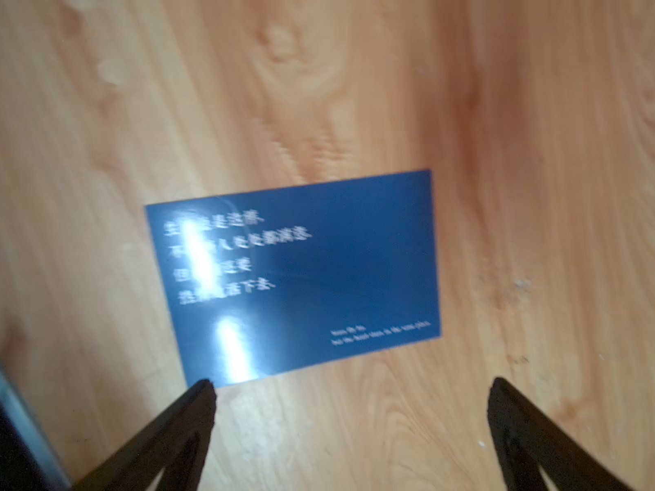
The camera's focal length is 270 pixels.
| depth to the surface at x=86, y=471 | 157mm |
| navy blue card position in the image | x=306, y=271 |
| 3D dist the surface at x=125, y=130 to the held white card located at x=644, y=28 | no held white card in this image |
